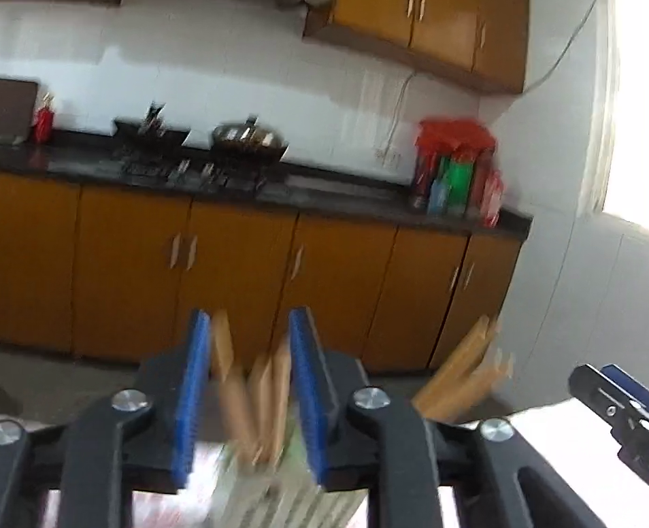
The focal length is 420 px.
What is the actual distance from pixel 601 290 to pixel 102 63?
238.2 cm

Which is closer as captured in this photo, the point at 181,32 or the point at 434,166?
the point at 181,32

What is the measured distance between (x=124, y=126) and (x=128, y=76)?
439mm

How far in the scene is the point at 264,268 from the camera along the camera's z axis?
1.488 meters

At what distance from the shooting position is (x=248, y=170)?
160.9 centimetres

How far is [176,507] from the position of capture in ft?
1.129

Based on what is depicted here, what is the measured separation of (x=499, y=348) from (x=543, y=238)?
1.908 ft

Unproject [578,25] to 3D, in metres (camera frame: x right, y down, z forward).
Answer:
(1.290, -1.062, 1.494)

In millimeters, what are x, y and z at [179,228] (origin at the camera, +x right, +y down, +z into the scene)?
(-483, -116, 1335)

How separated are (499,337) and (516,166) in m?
0.865

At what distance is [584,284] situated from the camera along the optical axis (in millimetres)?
1557

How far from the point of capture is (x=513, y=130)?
6.538 ft

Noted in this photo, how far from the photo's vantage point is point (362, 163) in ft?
6.894

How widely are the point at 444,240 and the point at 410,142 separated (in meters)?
0.702

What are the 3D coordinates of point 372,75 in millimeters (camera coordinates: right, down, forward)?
(272, -944, 1977)

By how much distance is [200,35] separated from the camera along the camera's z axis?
1.632 meters

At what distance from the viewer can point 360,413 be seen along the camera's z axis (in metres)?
0.083

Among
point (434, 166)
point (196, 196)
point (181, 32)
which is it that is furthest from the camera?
point (434, 166)

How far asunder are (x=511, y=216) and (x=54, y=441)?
7.056 feet

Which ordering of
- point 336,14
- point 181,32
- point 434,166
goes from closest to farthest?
point 336,14 → point 181,32 → point 434,166

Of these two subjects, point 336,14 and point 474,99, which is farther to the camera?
point 474,99

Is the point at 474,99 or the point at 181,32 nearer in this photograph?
the point at 181,32

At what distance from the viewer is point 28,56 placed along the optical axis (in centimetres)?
137.2
